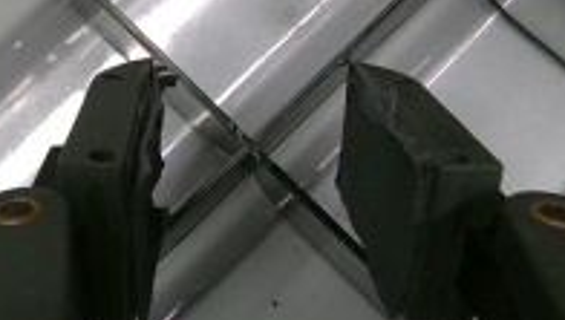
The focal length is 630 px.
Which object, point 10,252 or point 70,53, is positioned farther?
point 70,53

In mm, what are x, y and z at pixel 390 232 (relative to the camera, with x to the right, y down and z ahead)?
(12, 8, 71)

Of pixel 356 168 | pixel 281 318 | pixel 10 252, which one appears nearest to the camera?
pixel 10 252

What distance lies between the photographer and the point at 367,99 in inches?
3.03

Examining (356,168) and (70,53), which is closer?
(356,168)

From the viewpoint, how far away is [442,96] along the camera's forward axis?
0.125m

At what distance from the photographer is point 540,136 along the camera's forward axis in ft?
0.411

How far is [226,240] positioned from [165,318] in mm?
18

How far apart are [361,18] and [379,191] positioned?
2.44 inches

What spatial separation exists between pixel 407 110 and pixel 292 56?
0.056 m

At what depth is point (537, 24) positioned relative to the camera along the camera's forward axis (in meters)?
0.126

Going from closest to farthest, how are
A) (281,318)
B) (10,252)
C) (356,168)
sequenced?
(10,252)
(356,168)
(281,318)

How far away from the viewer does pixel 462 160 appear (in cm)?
6.4

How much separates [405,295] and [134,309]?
0.029 meters

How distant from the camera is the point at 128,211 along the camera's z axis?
64 mm

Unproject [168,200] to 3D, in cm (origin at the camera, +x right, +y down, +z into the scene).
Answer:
(-2.2, 0.8, 11.7)

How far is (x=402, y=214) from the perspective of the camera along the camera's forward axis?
0.068 metres

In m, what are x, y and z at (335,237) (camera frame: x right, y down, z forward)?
(0.007, 0.010, 0.087)

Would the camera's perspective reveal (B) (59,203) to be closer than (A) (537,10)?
Yes

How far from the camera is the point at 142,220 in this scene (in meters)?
0.069

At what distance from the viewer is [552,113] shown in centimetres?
12.6
